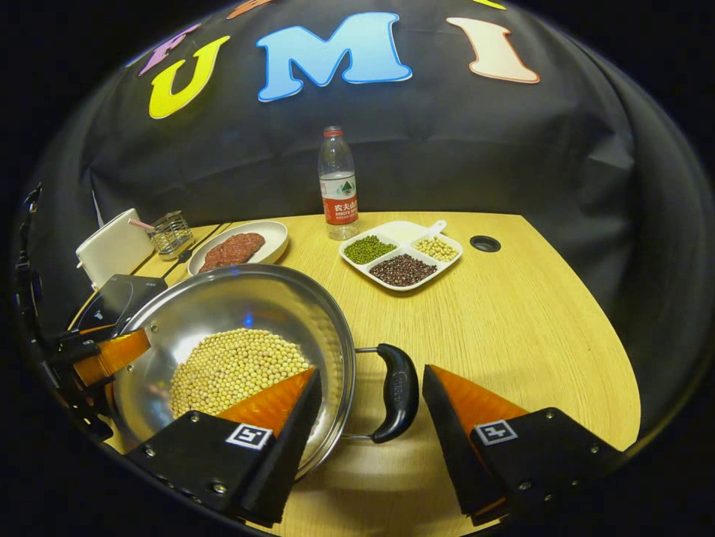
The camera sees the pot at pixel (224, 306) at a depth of 24.7 cm.
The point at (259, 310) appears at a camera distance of 24.3 cm.
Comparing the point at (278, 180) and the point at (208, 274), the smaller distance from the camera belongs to the point at (208, 274).
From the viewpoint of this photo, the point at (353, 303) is 29.0 cm away.
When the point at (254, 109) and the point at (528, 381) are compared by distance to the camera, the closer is the point at (528, 381).
